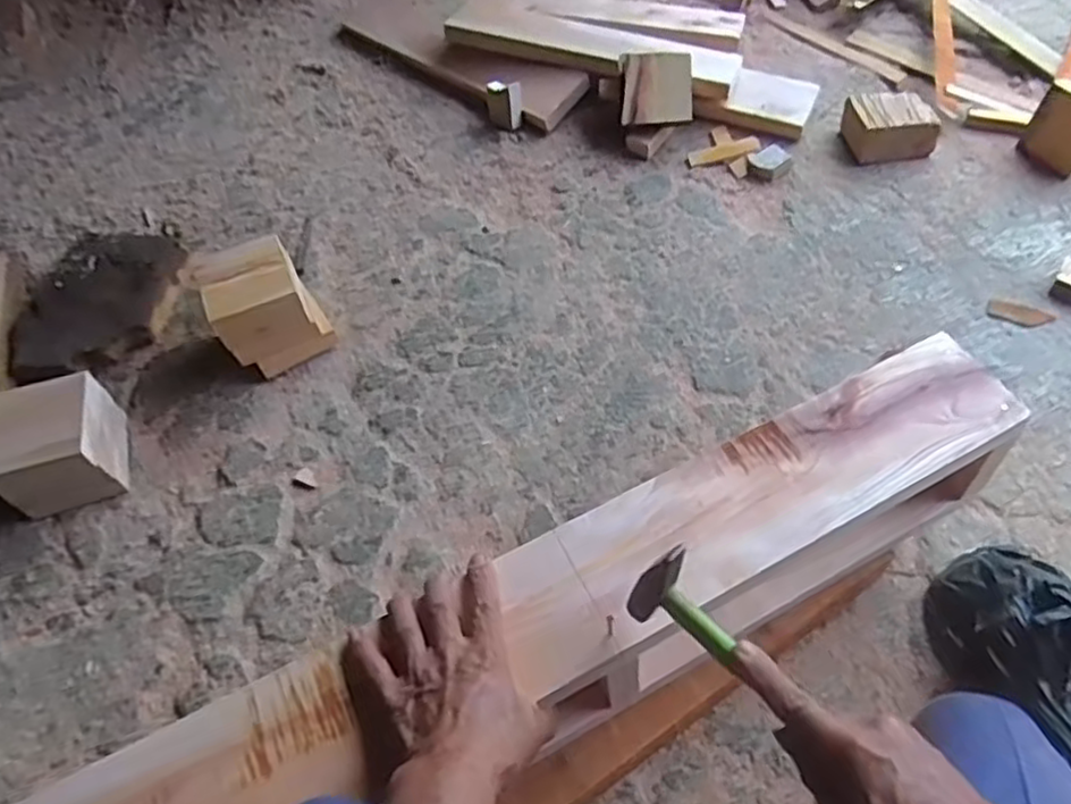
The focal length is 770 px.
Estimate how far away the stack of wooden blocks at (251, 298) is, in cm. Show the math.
Edge pixels: (231, 247), (292, 368)
True size ≈ 16.5 cm
Size in pixels = √((292 - 231)² + (368 - 247)²) = 136 px
Depth = focal length × true size / size in pixels = 770 × 16.5 / 136 = 93.4 cm
